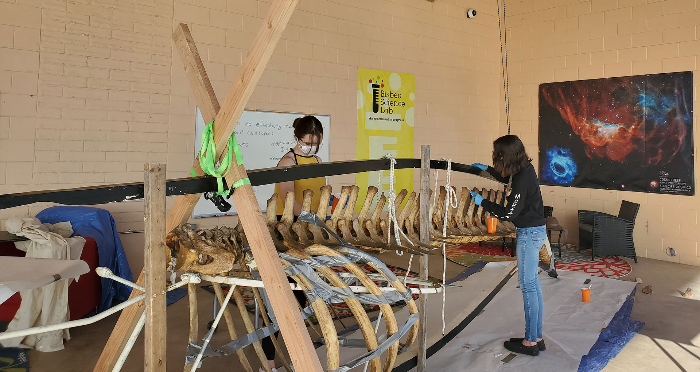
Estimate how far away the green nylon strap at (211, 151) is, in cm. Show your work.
Endpoints: (206, 124), (229, 193)
Physical size ≈ 22.7 cm
Size in pixels = sqrt((229 - 206)^2 + (193 - 124)^2) = 73 px
Focal length ≈ 460 px
Depth = focal length * physical size / size in pixels = 460 * 22.7 / 73 = 143.0 cm
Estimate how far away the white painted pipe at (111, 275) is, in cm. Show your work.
Endpoints: (95, 270), (144, 288)
Physical size ≈ 15.3 cm
Size in pixels = sqrt((144 - 95)^2 + (288 - 270)^2) = 52 px
Depth = focal length * physical size / size in pixels = 460 * 15.3 / 52 = 135.3 cm
